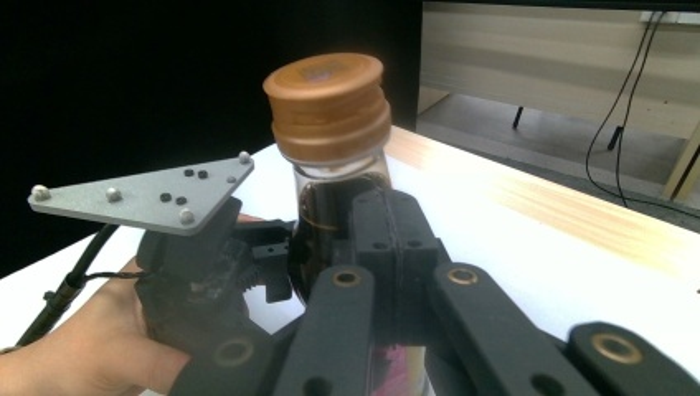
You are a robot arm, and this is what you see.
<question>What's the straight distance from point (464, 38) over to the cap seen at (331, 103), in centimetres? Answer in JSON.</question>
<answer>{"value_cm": 152.3}</answer>
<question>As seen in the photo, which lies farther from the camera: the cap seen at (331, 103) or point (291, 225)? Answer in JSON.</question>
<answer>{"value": "point (291, 225)"}</answer>
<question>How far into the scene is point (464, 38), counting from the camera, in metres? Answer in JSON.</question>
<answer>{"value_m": 1.423}</answer>
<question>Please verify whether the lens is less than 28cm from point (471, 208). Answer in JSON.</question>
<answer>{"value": false}</answer>
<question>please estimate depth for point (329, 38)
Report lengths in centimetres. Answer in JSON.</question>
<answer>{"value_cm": 111.2}</answer>
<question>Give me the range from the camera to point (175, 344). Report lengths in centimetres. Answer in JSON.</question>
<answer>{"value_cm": 17.4}</answer>
